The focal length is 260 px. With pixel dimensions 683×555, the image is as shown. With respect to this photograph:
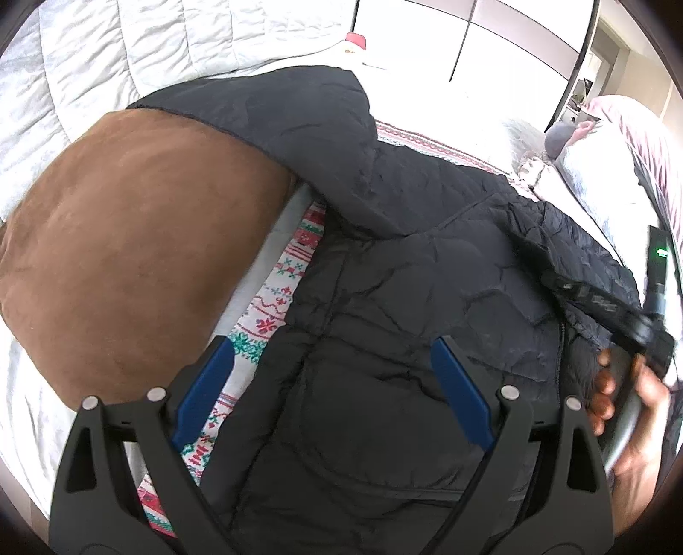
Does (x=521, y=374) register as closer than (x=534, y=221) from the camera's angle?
Yes

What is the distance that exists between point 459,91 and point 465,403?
4.151 ft

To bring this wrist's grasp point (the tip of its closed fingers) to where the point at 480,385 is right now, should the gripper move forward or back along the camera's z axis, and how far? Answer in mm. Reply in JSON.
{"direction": "back", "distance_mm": 60}

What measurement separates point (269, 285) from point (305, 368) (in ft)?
0.28

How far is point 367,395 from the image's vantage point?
141 mm

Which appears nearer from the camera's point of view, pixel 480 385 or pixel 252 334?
pixel 480 385

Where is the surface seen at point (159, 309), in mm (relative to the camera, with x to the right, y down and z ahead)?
(-101, 22, 129)

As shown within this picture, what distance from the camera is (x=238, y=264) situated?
0.19m

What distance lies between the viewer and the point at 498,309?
0.665 ft

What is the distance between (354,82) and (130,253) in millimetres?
293

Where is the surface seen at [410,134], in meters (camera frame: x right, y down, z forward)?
(0.138, -0.243, 0.402)

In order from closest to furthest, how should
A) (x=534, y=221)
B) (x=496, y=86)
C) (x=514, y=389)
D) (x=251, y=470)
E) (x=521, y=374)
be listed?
(x=514, y=389), (x=251, y=470), (x=521, y=374), (x=534, y=221), (x=496, y=86)

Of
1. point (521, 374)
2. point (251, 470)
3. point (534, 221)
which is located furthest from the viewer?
point (534, 221)

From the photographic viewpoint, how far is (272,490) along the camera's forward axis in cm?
10.1

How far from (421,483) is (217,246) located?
0.20 m

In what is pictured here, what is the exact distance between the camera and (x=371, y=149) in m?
0.26

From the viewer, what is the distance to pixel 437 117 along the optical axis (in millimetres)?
514

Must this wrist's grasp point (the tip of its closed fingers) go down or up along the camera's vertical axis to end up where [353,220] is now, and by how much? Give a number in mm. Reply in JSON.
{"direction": "up", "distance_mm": 77}

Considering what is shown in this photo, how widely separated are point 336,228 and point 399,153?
0.18 meters

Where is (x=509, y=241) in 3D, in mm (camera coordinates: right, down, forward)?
(217, -37, 264)

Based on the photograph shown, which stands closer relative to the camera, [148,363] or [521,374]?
[148,363]

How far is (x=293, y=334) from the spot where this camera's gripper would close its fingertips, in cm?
4.9

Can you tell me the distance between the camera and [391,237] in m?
0.23

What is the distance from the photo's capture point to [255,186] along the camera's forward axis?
0.20 m

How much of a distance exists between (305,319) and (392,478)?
0.395ft

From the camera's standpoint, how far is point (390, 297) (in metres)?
0.19

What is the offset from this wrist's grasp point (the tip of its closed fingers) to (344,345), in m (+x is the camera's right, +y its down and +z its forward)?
(0.009, 0.014, 0.037)
